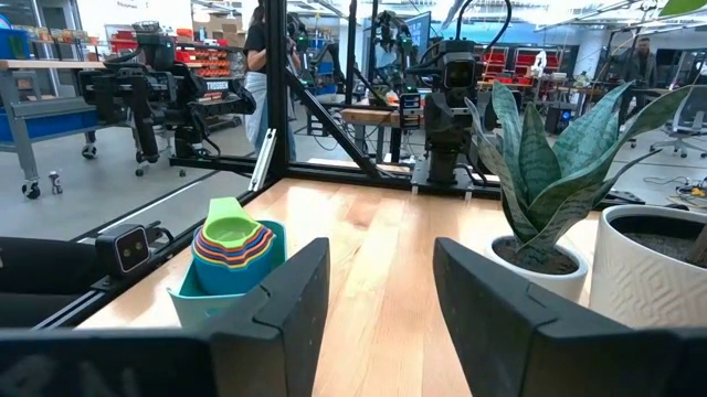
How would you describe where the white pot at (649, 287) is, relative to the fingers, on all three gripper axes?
Right 19.2 cm, then down 8.5 cm, then forward 10.7 cm.
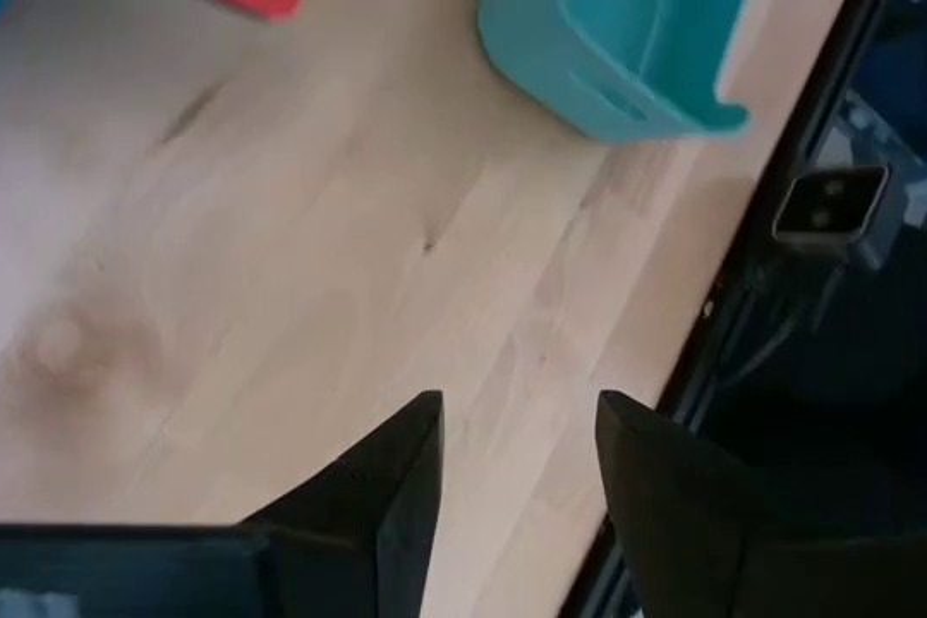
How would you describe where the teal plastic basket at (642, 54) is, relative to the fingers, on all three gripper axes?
Right 6.8 cm, then up 8.1 cm, then forward 17.6 cm.
